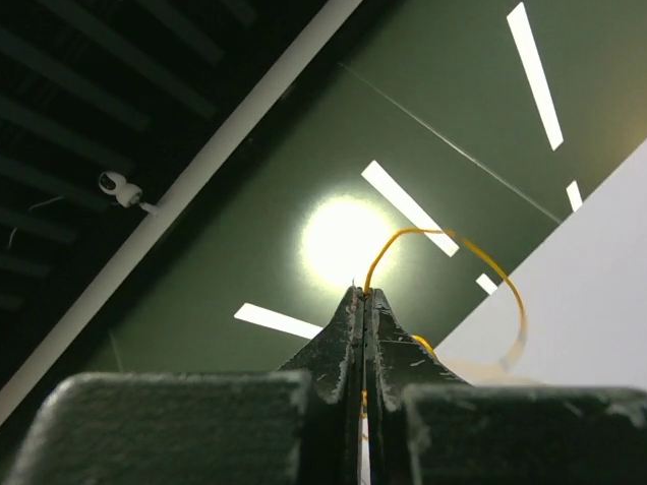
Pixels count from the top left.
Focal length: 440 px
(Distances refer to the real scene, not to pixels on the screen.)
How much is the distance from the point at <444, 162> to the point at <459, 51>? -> The segment joining the point at <444, 162> and the point at <459, 51> has a length of 321 mm.
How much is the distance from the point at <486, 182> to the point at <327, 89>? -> The segment joining the point at <486, 182> and the point at <327, 89> has a length of 603 mm.
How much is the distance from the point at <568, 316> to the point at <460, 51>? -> The segment joining the point at <568, 316> and the point at <460, 51> has a length of 776 mm.
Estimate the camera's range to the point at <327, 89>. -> Along the camera's viewing axis, the point at <327, 89> is 1323 mm out.
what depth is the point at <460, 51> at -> Seen from the camera, the point at <460, 51> lies at a depth of 1109 mm.
